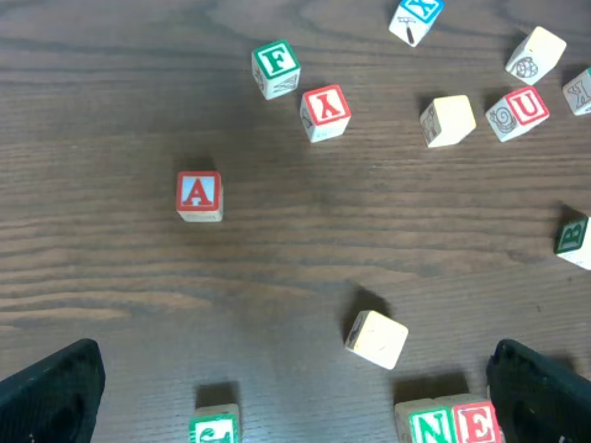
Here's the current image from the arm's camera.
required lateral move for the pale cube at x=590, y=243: Right.
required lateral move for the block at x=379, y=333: Right.
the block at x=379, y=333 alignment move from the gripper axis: 6 centimeters right, then 12 centimeters down.
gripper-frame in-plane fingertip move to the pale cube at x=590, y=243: 23 centimeters right, then 8 centimeters down.
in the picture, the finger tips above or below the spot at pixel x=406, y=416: Above.
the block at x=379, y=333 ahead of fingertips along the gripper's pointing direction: 14 centimeters.
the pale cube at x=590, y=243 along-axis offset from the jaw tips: 19 centimeters.
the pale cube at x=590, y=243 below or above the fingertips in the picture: Above.
